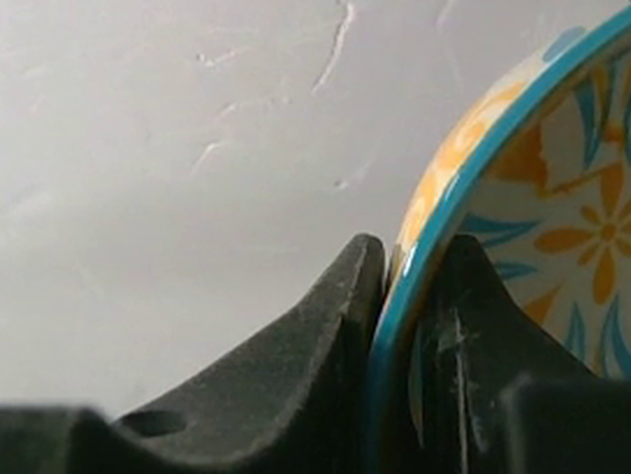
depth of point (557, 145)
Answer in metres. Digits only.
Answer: 0.157
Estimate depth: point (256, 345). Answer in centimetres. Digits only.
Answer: 10.4
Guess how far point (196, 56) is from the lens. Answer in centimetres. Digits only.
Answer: 52.0
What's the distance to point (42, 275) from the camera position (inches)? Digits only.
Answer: 24.3
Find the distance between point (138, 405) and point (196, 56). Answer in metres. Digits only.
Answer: 0.283
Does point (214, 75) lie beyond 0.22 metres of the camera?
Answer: yes
